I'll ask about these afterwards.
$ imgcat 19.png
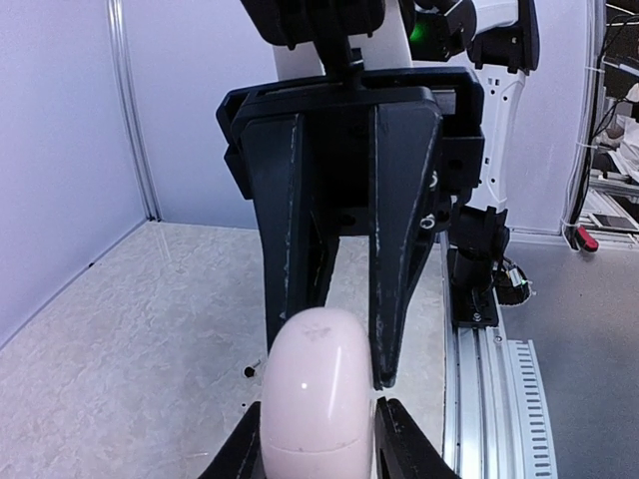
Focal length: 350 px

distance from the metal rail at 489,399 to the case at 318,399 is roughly 14.9 inches
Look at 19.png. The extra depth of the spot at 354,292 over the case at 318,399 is 19.0 inches.
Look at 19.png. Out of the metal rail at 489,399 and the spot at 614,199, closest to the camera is the metal rail at 489,399.
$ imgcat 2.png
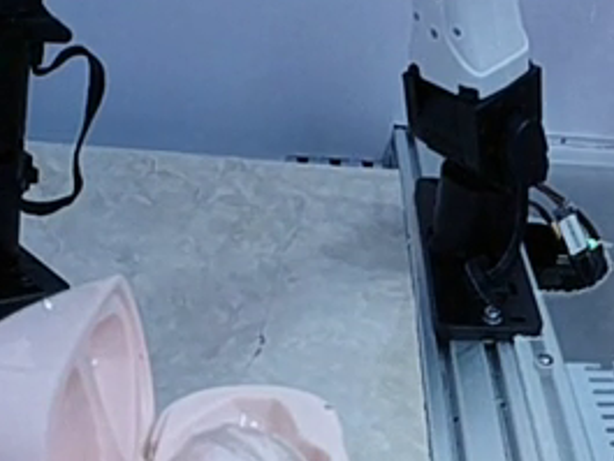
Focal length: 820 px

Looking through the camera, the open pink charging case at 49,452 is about 2.5 inches away.
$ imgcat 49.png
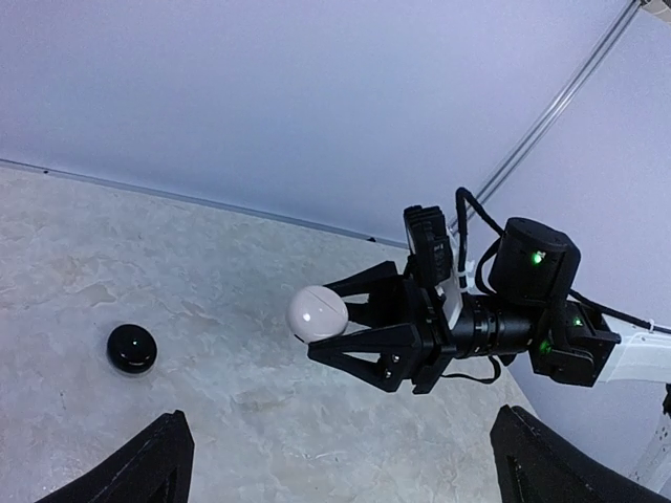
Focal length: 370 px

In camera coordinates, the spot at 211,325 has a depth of 15.7 inches.
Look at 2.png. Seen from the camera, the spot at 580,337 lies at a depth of 20.1 inches.
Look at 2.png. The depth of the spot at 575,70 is 29.0 inches.
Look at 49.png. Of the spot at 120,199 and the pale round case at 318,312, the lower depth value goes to the pale round case at 318,312.
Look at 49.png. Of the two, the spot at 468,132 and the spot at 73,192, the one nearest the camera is the spot at 73,192.
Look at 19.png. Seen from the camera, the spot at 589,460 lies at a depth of 9.7 inches.
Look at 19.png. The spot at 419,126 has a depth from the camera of 3.8 inches.
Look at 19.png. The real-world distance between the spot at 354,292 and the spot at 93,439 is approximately 17.0 inches.
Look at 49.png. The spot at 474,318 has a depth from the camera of 11.1 inches.
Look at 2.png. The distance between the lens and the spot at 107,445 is 2.9 inches.
